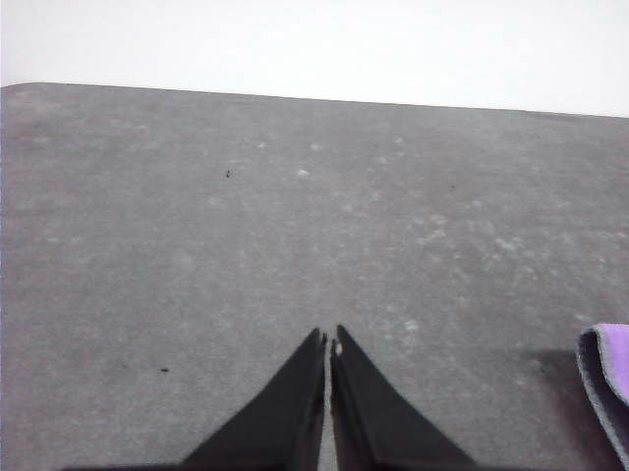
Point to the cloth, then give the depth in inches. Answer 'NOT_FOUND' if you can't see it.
(x=609, y=378), 9.0 inches
